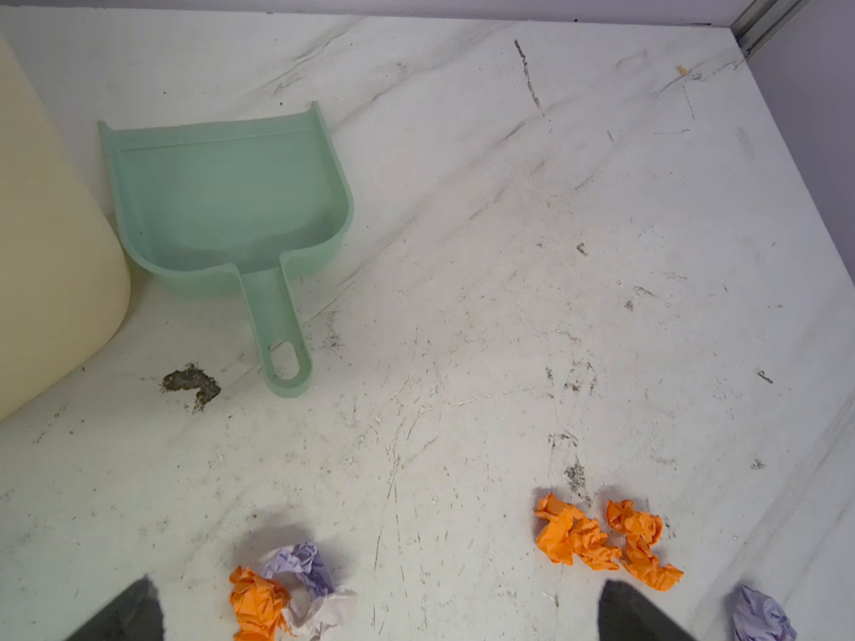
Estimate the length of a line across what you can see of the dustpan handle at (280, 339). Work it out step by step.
Real span ≈ 7.3 cm
Endpoints: (263, 270), (295, 396)
Apparent span = sqrt((295 - 263)^2 + (396 - 270)^2) = 130 px
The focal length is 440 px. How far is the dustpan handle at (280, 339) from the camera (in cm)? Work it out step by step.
Depth = focal length * real span / apparent span = 440 * 7.3 / 130 = 24.7 cm
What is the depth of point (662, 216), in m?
0.38
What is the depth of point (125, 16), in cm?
31.9
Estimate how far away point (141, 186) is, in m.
0.29
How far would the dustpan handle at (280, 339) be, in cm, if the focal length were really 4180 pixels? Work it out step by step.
Depth = focal length * real span / apparent span = 4180 * 7.3 / 130 = 234.7 cm
